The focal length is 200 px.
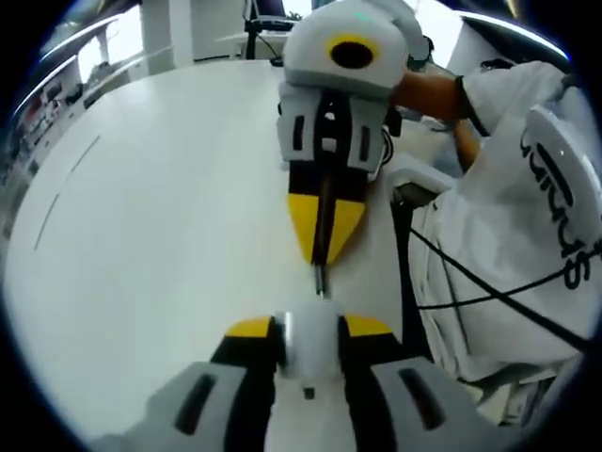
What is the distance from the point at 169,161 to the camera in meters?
0.194

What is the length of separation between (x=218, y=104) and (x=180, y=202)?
21.6cm

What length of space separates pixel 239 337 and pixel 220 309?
58 millimetres

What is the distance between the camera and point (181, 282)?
130 mm

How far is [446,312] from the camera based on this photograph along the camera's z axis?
22.4 centimetres

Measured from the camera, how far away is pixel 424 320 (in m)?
0.239

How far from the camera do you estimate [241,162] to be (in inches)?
7.96

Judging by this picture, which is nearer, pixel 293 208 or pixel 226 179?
pixel 293 208

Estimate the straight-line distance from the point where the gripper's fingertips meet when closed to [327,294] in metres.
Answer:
0.027

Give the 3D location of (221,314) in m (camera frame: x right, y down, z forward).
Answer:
(-0.060, 0.065, 0.124)

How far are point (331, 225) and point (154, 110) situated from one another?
429mm

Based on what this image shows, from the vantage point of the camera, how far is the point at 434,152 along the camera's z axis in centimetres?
61.8

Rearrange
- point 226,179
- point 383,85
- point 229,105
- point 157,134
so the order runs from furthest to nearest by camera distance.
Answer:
1. point 229,105
2. point 157,134
3. point 226,179
4. point 383,85

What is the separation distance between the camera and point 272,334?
0.298 ft

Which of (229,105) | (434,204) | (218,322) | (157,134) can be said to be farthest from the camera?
(434,204)

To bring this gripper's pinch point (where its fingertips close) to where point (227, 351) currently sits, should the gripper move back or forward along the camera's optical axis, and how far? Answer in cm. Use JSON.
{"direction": "back", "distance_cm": 5.9}

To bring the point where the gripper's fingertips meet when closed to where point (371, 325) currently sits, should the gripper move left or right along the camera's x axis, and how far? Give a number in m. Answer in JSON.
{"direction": "right", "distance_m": 0.037}

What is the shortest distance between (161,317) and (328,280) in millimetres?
139

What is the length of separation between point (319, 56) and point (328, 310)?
0.493ft

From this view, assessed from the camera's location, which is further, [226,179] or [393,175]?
[393,175]

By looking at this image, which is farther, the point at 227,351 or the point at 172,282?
the point at 172,282

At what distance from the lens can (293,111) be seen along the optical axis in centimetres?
12.3

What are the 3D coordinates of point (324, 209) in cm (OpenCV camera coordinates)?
(1.4, -1.1, 13.7)

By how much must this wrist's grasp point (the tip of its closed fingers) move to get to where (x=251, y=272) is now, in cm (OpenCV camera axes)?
(-3.8, -1.5, 1.9)

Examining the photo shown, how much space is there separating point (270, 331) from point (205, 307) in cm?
6.5

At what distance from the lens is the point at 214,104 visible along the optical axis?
27.4 cm

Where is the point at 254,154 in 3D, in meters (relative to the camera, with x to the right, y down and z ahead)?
(-0.058, -0.080, 0.210)
